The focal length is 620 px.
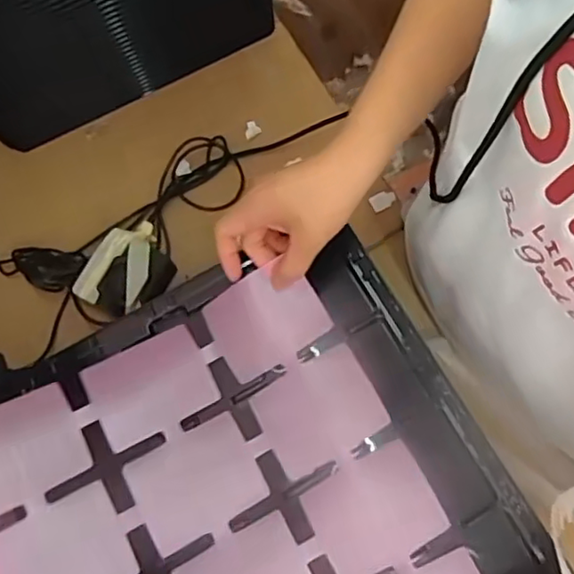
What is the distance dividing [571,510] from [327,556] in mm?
220

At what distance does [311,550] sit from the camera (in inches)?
18.27

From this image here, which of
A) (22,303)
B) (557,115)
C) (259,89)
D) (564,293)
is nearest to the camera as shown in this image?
(557,115)

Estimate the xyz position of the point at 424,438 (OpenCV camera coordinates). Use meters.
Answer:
(0.103, 0.112, 0.478)

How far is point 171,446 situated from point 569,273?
12.25 inches

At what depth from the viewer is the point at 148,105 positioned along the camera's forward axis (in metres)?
0.69

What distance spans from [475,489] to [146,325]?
0.28 metres

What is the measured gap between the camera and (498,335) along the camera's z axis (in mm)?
451

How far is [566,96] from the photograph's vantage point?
0.26 m

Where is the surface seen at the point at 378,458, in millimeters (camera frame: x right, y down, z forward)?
(69, 127, 477)

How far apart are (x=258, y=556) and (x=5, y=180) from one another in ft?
1.58

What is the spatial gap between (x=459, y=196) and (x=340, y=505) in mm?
243

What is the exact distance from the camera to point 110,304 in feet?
1.97

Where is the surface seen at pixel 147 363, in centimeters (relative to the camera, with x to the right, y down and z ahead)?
(-11.2, 5.9, 49.9)

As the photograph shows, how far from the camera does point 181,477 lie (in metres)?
0.47

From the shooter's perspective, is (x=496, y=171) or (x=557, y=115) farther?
(x=496, y=171)

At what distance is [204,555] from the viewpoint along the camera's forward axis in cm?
46.2

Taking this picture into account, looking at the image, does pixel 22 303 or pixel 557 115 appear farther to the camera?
pixel 22 303

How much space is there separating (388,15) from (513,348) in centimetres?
101.5

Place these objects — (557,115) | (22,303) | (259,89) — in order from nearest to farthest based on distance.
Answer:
(557,115)
(22,303)
(259,89)

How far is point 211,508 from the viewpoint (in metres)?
0.47

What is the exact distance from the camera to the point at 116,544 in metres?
0.45
